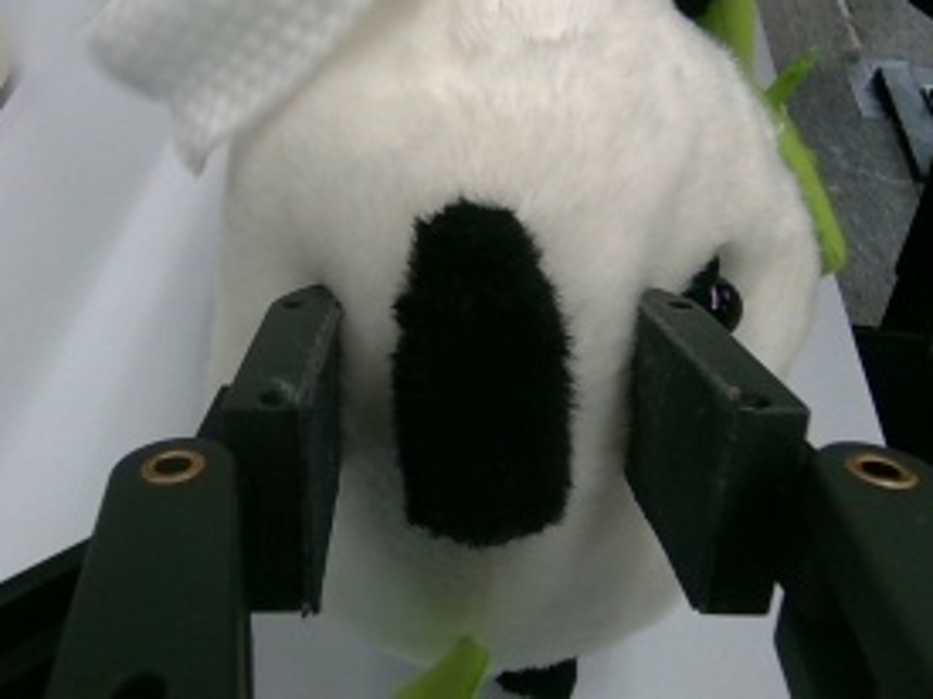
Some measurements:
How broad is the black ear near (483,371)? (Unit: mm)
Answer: about 21 mm
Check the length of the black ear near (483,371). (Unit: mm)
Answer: about 45 mm
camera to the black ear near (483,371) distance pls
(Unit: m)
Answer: about 0.091 m
